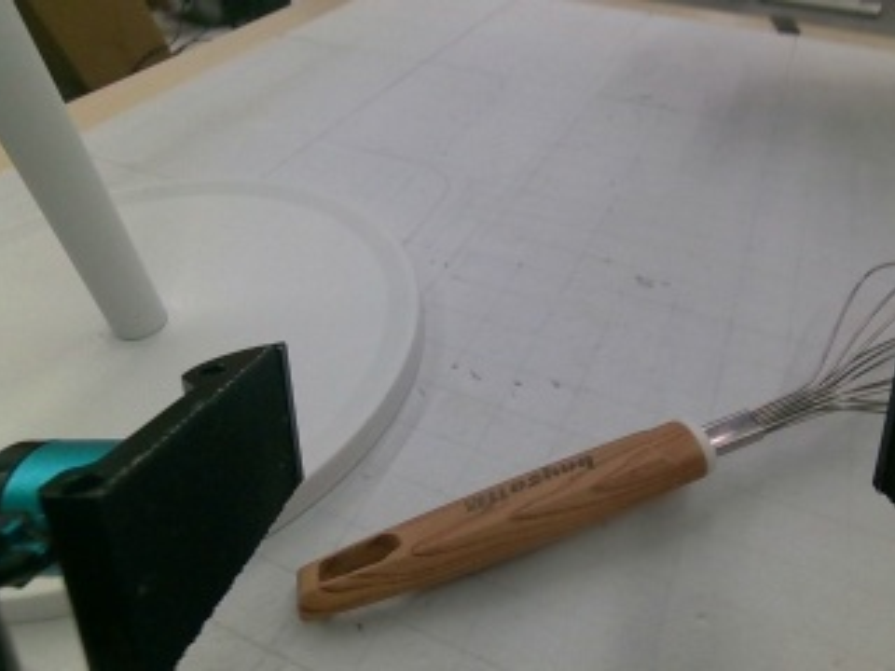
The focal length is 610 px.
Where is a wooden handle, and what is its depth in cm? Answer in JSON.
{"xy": [560, 496], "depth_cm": 17.1}
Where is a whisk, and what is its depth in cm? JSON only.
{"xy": [493, 524], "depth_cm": 16.7}
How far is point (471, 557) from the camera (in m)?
0.165
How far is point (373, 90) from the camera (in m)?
0.413
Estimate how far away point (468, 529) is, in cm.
16.6
